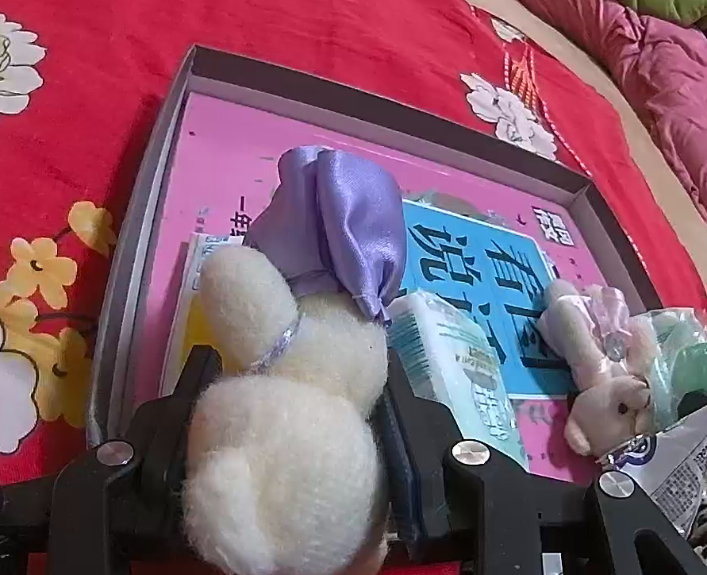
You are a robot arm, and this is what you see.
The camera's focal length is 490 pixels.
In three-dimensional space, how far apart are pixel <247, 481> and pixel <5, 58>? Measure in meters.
Just about 0.228 m.

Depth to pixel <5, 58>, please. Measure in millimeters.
Looks like 173 mm.

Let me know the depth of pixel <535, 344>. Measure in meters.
The depth is 0.242 m.

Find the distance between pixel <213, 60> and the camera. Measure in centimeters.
The camera is 23.1 cm from pixel <213, 60>.

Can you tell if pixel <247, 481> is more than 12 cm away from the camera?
no

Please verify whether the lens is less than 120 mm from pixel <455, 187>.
no

